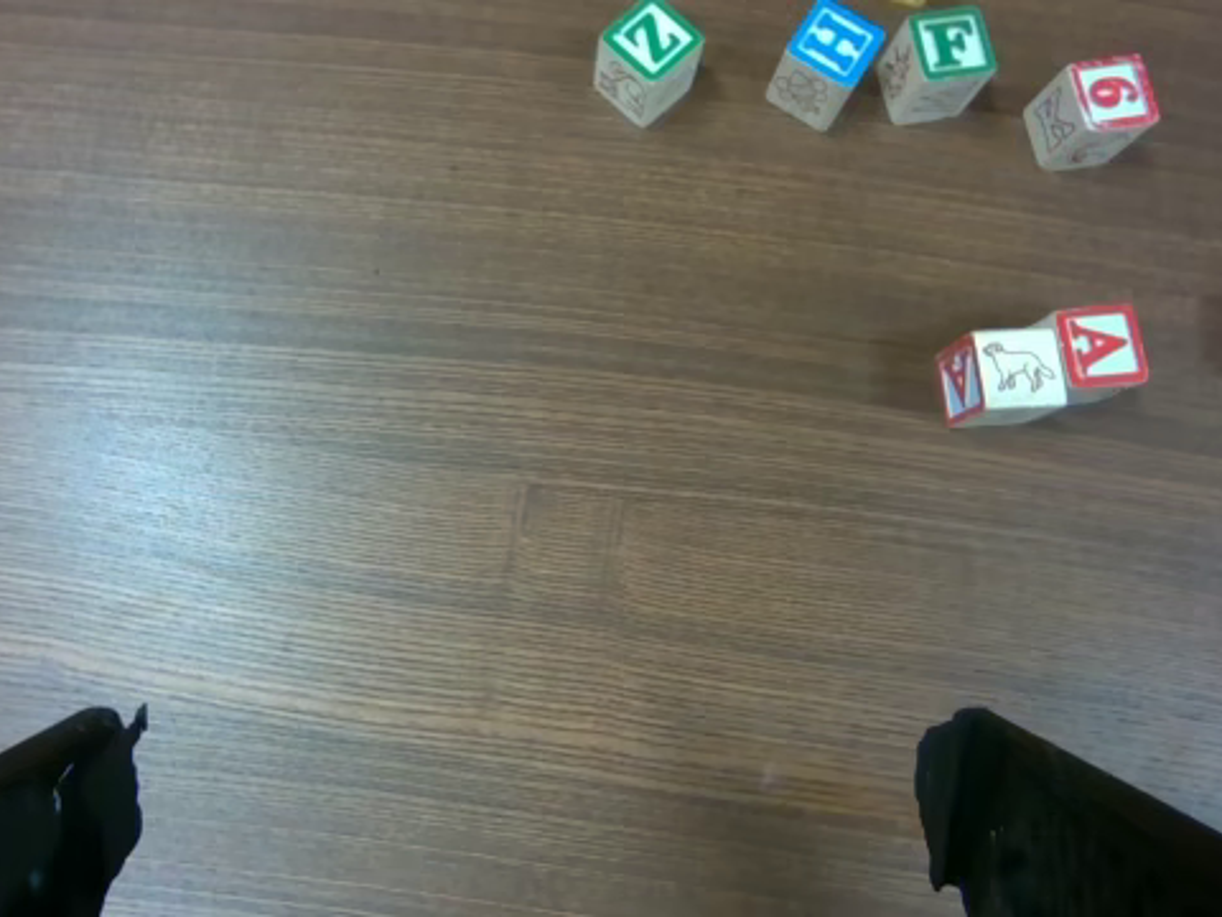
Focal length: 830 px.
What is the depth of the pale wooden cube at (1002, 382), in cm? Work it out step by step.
Actual size ≈ 3.3 cm
Edge pixels: (996, 332), (1007, 423)
Size in the image = √((1007 - 996)² + (423 - 332)²) = 92 px
Depth = focal length × actual size / size in the image = 830 × 3.3 / 92 = 29.8 cm
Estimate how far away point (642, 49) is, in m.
0.32
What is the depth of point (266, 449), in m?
0.32
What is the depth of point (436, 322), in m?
0.33
